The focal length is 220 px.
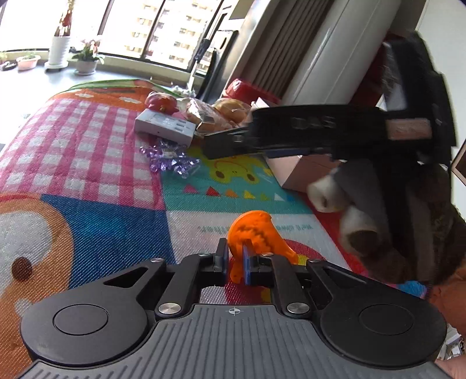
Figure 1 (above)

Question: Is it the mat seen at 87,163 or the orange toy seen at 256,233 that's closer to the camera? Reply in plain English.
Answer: I'd say the orange toy.

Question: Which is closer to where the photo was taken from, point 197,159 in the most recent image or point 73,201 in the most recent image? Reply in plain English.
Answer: The nearer one is point 73,201 in the most recent image.

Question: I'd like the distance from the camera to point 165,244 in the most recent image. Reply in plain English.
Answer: Approximately 0.149 m.

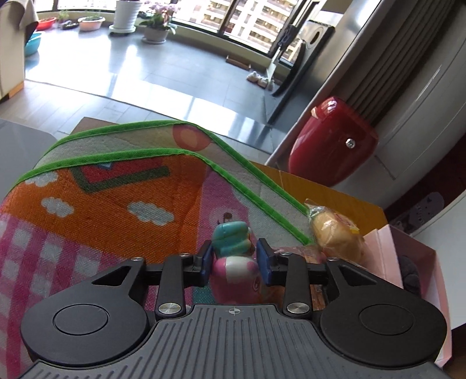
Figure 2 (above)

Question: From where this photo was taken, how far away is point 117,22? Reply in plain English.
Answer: That's 1.538 m.

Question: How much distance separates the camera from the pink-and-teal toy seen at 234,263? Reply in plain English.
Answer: Its depth is about 0.120 m.

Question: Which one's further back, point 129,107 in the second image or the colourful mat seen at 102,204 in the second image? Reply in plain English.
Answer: Looks like point 129,107 in the second image.

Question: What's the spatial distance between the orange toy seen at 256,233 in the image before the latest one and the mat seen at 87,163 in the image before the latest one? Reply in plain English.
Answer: Looks like 0.158 m.

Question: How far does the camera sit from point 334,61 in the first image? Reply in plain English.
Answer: Depth: 0.861 m.

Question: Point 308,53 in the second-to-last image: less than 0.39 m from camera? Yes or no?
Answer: no

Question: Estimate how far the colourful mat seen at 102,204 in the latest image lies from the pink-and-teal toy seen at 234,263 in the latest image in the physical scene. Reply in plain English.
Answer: Close to 0.117 m.

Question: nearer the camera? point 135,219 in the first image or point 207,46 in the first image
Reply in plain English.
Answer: Closer: point 135,219 in the first image

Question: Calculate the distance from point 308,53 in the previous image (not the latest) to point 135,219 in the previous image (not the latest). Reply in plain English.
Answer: About 1.215 m apart.

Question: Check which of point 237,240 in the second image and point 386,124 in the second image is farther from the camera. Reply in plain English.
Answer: Point 386,124 in the second image is more distant.

